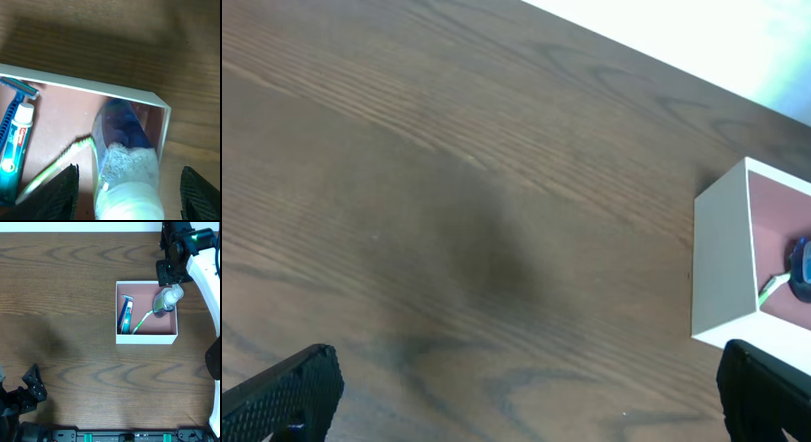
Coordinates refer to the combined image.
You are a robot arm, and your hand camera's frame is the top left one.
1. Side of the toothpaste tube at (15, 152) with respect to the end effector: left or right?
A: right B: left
B
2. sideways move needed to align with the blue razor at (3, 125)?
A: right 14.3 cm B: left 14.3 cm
B
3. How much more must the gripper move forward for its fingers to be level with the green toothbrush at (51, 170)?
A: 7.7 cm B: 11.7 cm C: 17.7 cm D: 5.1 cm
B
